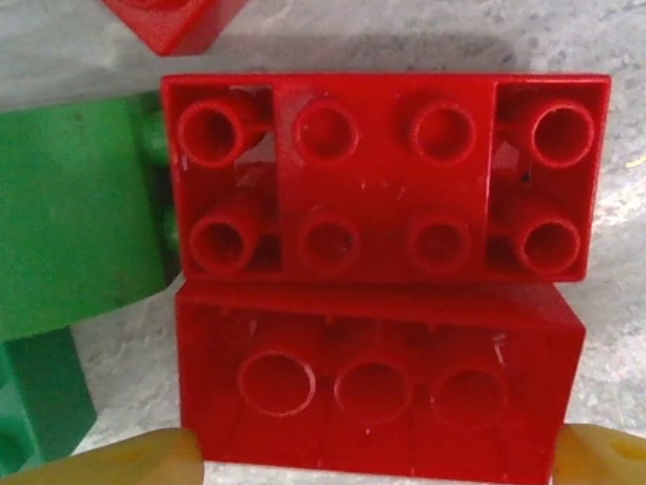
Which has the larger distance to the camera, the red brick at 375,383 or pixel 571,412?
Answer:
pixel 571,412
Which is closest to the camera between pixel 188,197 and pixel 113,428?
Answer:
pixel 188,197
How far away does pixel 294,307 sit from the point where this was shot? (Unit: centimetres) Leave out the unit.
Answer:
8.7
